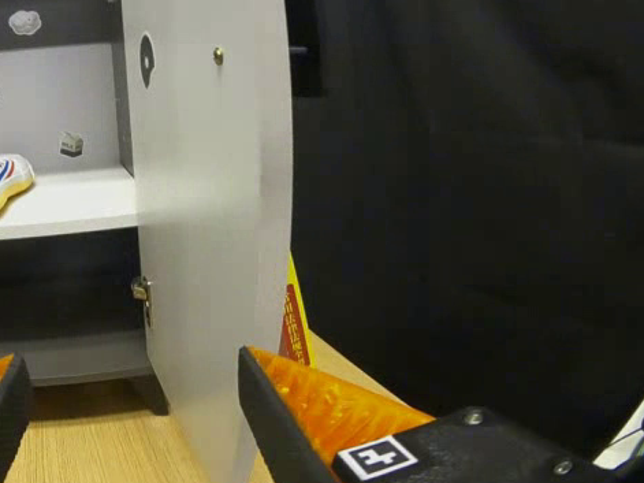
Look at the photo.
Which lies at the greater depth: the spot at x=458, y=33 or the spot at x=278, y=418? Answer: I think the spot at x=458, y=33.
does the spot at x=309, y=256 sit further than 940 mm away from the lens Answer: Yes.
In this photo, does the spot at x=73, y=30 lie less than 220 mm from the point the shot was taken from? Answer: No.
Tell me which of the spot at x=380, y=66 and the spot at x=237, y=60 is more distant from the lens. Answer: The spot at x=380, y=66 is deeper.
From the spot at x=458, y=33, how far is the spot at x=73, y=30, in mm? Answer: Approximately 799 mm.
